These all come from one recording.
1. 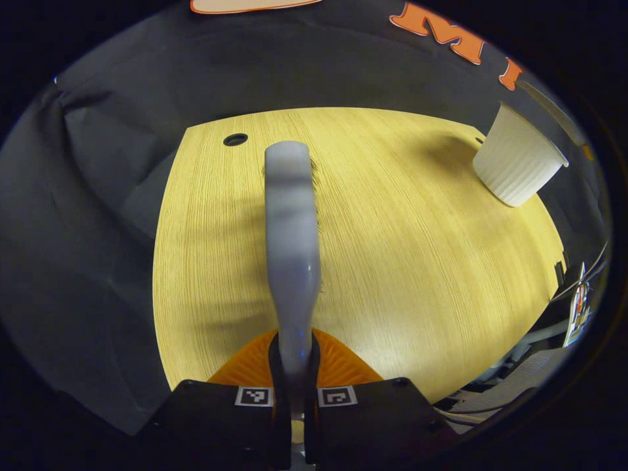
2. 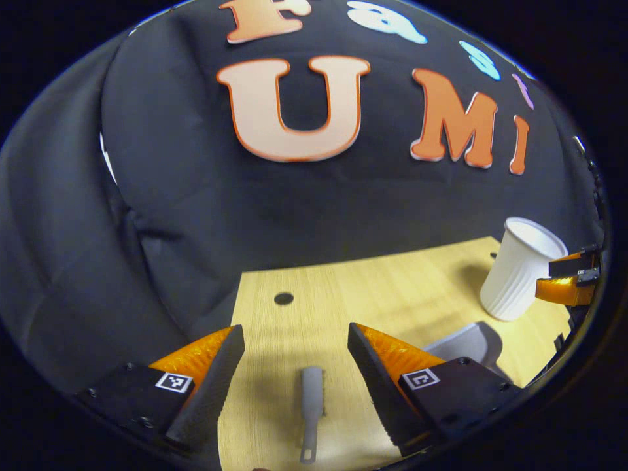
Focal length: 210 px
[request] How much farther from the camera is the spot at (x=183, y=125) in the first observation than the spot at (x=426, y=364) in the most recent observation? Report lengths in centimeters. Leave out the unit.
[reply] 19.9
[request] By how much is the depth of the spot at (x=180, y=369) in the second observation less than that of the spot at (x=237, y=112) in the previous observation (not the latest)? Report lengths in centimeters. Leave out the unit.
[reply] 22.9
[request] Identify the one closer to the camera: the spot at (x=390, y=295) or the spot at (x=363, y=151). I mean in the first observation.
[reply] spot at (x=390, y=295)
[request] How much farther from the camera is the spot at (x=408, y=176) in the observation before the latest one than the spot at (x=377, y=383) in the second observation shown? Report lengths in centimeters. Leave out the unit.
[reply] 17.3
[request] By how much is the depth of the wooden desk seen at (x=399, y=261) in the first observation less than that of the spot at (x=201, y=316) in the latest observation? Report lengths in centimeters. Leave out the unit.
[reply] 18.3
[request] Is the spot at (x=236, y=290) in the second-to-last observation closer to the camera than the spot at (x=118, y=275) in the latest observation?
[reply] Yes
